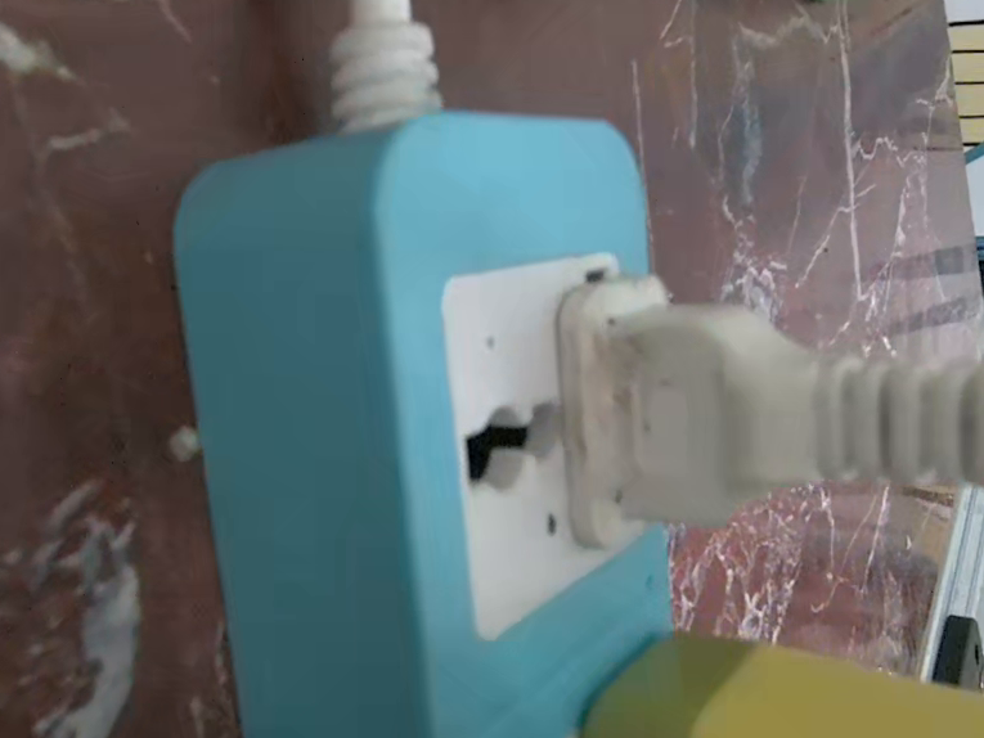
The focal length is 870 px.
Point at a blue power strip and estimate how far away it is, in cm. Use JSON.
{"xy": [401, 718], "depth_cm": 8.3}
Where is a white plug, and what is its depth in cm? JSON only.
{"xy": [710, 413], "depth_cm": 8.8}
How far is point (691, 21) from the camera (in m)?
0.186
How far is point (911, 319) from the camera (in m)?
0.324
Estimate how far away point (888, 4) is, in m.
0.295
